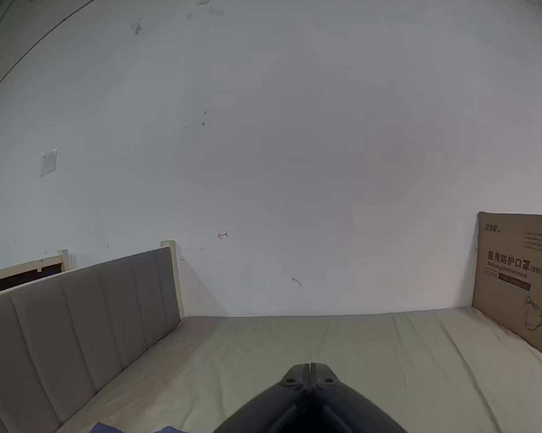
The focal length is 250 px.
Question: Which object lies further away from the lens, the spot at pixel x=371, y=309 or the spot at pixel x=103, y=310?
Answer: the spot at pixel x=371, y=309

Question: I want to know how far the spot at pixel x=103, y=310 is from the spot at pixel x=448, y=346. (Unit: inches)
Answer: approximately 44.8 inches

Question: camera to the spot at pixel x=121, y=230 distance pls
(Unit: inches)
Answer: approximately 47.9 inches

